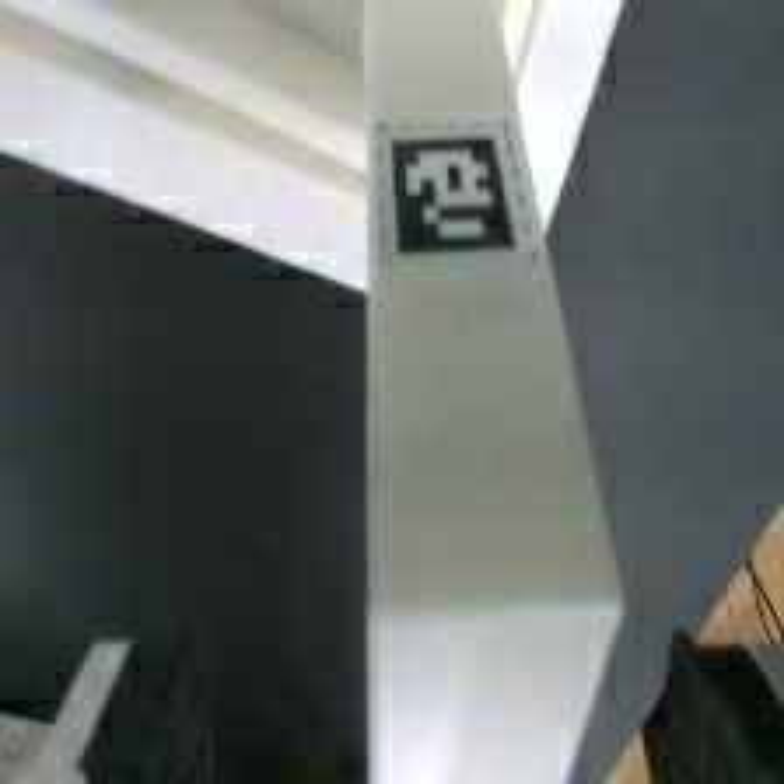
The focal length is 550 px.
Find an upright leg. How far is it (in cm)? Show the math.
Pixel: (474, 456)
Opposite edges: (370, 392), (577, 391)
Size in pixels = √((577 - 370)² + (392 - 391)²) = 207 px
Actual size ≈ 3.0 cm
Depth = focal length × actual size / size in pixels = 550 × 3.0 / 207 = 8.0 cm
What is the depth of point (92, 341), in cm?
22.7
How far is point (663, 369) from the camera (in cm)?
24.2
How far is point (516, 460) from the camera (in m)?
0.07
